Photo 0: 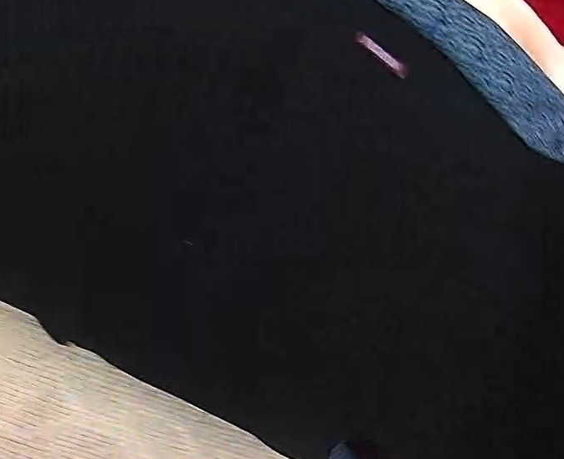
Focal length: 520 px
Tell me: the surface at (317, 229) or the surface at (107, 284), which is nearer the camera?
I'd say the surface at (107, 284).
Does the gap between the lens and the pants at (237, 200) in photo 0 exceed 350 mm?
no
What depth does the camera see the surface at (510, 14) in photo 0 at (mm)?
It's about 257 mm away.
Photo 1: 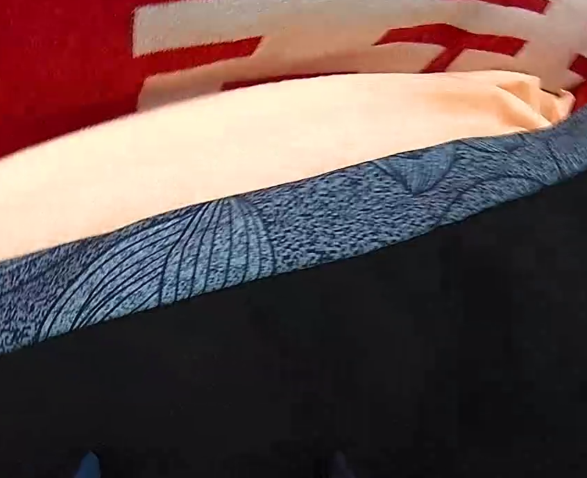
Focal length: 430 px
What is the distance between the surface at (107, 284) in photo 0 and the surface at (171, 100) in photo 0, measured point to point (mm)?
roughly 56 mm
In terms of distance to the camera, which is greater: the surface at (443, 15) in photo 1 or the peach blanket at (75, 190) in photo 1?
The surface at (443, 15) in photo 1 is further away.
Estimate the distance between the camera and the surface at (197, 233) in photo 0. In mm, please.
Around 141 mm.
